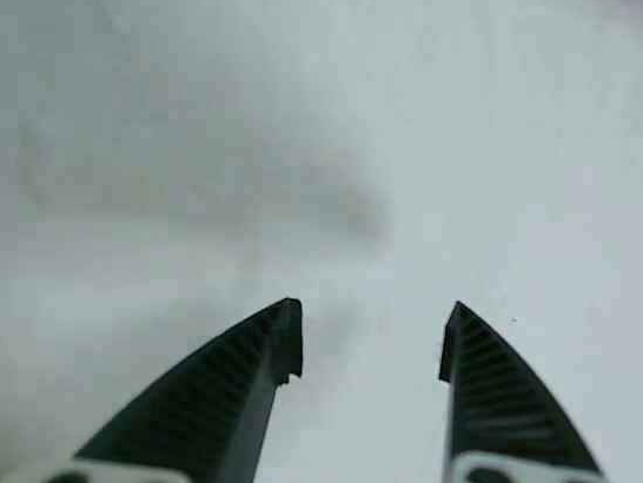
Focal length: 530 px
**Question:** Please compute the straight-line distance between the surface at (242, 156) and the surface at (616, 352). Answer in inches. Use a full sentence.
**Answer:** The surface at (242, 156) and the surface at (616, 352) are 5.0 inches apart.

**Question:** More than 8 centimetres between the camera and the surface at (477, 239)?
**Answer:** yes

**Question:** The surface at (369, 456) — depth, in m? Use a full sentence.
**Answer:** Along the camera's viewing axis, the surface at (369, 456) is 0.165 metres out.

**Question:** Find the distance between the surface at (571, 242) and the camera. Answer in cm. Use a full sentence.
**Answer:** From the lens, the surface at (571, 242) is about 15.3 centimetres away.

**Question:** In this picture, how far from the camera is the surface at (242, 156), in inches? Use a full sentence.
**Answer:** The camera is separated from the surface at (242, 156) by 5.6 inches.

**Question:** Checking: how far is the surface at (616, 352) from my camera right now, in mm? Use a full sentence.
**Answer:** The distance between the lens and the surface at (616, 352) is 162 millimetres.

